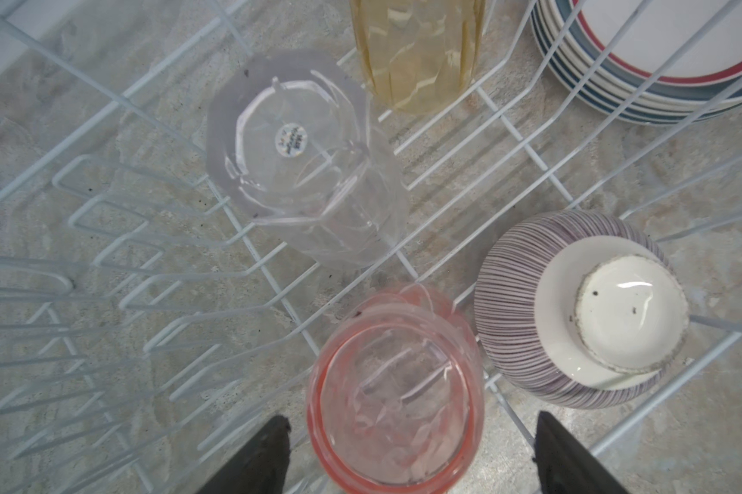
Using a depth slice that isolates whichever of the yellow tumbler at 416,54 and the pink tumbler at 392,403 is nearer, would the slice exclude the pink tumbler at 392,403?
No.

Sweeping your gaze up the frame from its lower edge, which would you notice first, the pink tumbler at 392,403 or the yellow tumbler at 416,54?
The pink tumbler.

